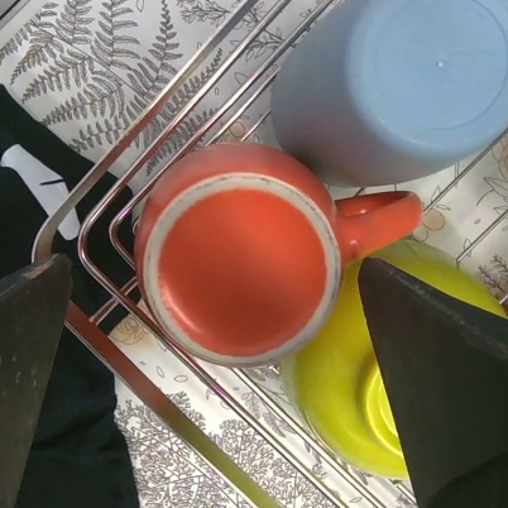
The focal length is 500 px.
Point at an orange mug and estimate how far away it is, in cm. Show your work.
Location: (247, 245)
Endpoints: (232, 364), (298, 161)
Size in the image = sqrt((298 - 232)**2 + (364 - 161)**2) = 213 px
Actual size ~ 6.5 cm
Distance from the camera = focal length * actual size / size in the image = 500 * 6.5 / 213 = 15.3 cm
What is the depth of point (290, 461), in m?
0.280
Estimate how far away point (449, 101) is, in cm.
13.4
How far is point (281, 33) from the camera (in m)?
0.266
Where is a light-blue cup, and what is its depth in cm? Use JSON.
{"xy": [412, 75], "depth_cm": 13.3}
